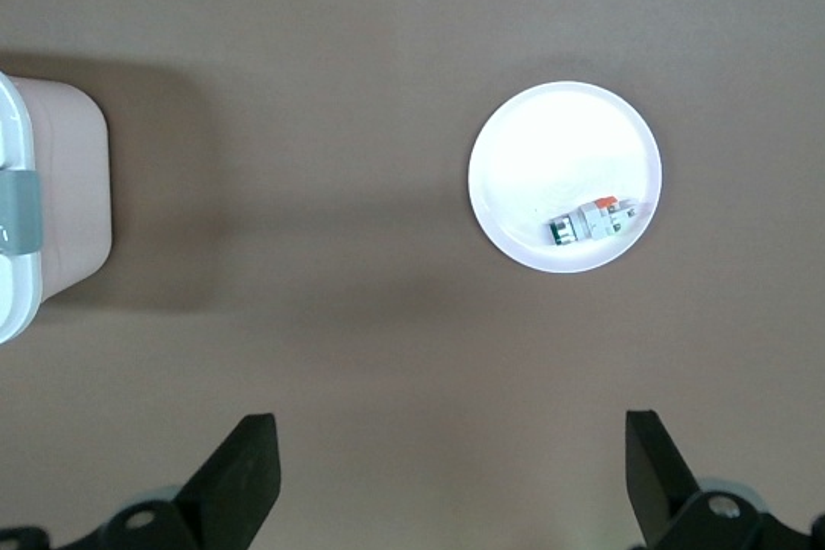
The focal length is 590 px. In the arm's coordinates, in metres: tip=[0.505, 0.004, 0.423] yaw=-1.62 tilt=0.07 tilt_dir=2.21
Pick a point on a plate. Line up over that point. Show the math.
Plate: pixel (549, 154)
Going straight down, the gripper lands at: (498, 199)
Error right in the image: about 0.050 m
Error up in the image: about 0.044 m
Image right, in the arm's axes = (cos(yaw), sin(yaw)) = (cos(-1.62), sin(-1.62)) = (-0.049, -0.999)
Image up, in the arm's axes = (-sin(yaw), cos(yaw)) = (0.999, -0.049)
Move = error right * image right + error up * image up = 0.050 * (-0.049, -0.999) + 0.044 * (0.999, -0.049) = (0.042, -0.052) m
Target = tip + move = (0.505, 0.004) + (0.042, -0.052) = (0.547, -0.048) m
Length of the move = sqrt(0.042^2 + (-0.052)^2) = 0.067 m
Lined up to begin with (within 0.02 m)? 0.067 >= 0.02, so no
